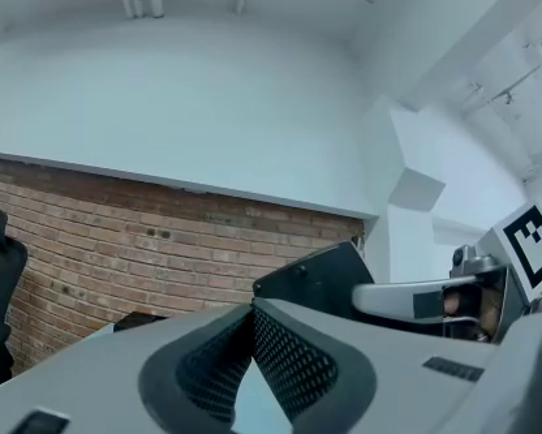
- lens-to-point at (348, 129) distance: 110.4 cm
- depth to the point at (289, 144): 94.3 cm
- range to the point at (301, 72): 112.3 cm
